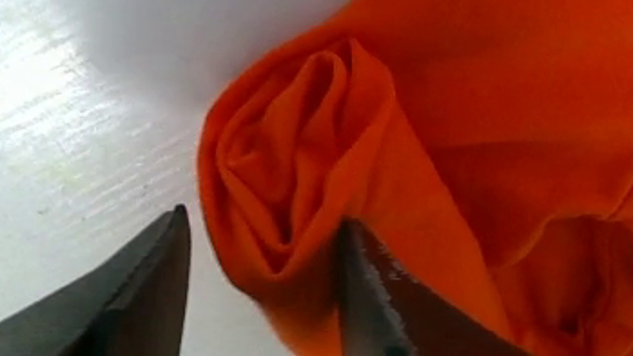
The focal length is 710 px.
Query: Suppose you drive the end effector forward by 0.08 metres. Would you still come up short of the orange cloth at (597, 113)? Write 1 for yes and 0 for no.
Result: 0
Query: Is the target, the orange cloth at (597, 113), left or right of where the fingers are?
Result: Right
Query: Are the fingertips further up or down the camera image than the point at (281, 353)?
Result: Up
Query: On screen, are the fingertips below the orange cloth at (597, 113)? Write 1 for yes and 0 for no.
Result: 1
